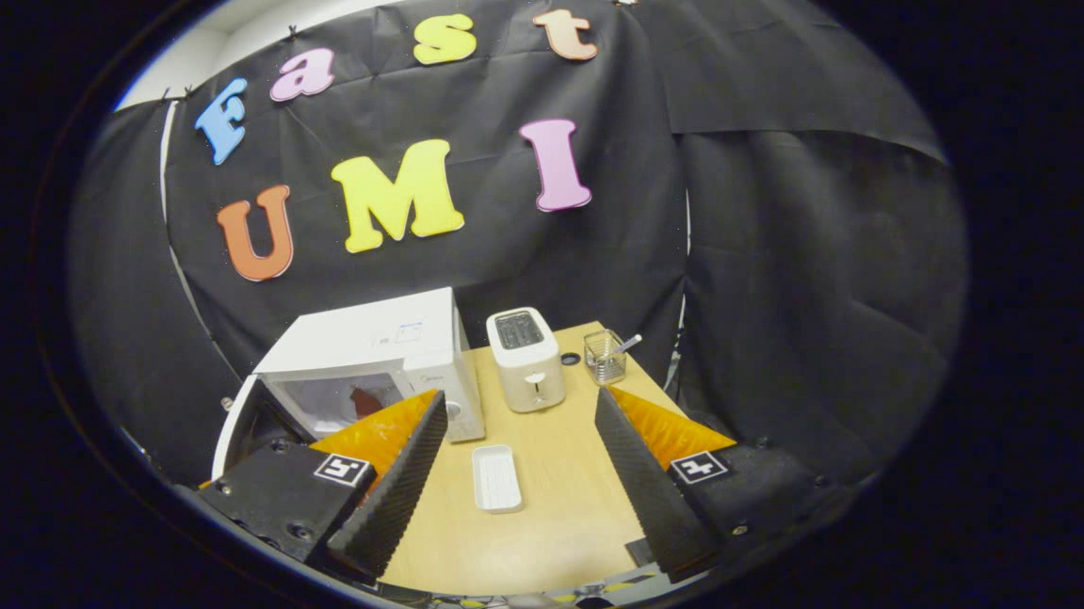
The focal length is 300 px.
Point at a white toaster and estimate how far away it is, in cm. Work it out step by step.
Location: (525, 346)
Opposite edges: (497, 367), (558, 350)
Span in the image = sqrt((558 - 497)^2 + (367 - 350)^2) = 63 px
Actual span ≈ 11.7 cm
Distance = focal length * actual span / span in the image = 300 * 11.7 / 63 = 55.7 cm
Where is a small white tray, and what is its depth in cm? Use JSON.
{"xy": [494, 478], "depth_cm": 40.5}
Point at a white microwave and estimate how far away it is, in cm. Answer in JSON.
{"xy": [369, 353], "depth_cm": 44.2}
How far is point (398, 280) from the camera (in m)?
0.86
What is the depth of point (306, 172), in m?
0.69
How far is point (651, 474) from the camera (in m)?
0.07
